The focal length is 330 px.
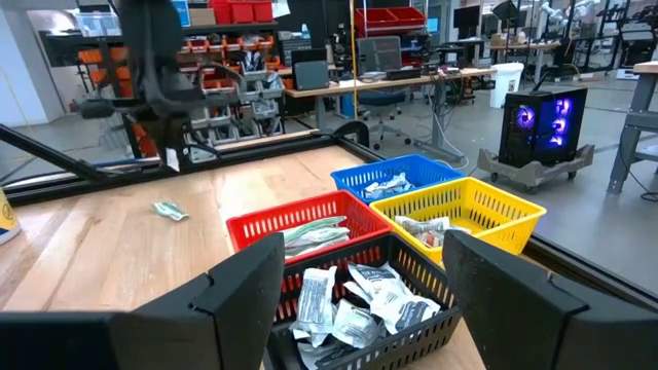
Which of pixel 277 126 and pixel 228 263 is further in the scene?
pixel 277 126

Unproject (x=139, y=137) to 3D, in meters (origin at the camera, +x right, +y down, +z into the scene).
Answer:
(-1.451, -0.388, 2.528)

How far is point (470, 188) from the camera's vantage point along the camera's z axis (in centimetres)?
42.4

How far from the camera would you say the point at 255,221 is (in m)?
0.384

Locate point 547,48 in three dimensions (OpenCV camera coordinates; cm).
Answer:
(294.8, -189.0, 448.5)

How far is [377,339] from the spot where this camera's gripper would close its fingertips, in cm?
17.9

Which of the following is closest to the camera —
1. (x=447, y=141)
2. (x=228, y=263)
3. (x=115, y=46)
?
(x=228, y=263)

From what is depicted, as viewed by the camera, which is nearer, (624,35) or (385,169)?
(385,169)

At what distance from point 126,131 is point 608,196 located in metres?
3.327

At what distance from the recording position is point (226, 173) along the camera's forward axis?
68.9cm

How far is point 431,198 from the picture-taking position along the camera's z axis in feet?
1.353

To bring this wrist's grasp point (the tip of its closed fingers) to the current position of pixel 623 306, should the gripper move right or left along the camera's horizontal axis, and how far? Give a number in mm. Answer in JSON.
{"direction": "right", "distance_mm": 42}

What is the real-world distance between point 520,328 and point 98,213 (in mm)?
643

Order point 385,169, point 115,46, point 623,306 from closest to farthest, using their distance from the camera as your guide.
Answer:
point 623,306 → point 385,169 → point 115,46

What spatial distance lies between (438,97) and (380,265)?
2.923m

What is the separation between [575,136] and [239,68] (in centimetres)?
239.7

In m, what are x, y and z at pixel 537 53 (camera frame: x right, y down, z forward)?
(2.856, -1.851, 4.564)

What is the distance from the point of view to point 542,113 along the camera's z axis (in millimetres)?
2145

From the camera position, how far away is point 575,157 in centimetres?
239.9

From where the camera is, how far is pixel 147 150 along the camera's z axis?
8.446 ft

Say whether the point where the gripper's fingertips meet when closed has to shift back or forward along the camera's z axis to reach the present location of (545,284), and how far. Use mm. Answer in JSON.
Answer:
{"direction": "back", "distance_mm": 41}

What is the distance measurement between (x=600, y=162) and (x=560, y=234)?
128.6cm

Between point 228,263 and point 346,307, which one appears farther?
point 346,307

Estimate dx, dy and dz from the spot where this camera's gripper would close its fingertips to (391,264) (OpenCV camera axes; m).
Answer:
(0.049, 0.056, 0.217)

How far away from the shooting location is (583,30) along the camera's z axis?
178.70 inches

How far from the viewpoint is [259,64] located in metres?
2.227

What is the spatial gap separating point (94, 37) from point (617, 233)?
11.148 ft
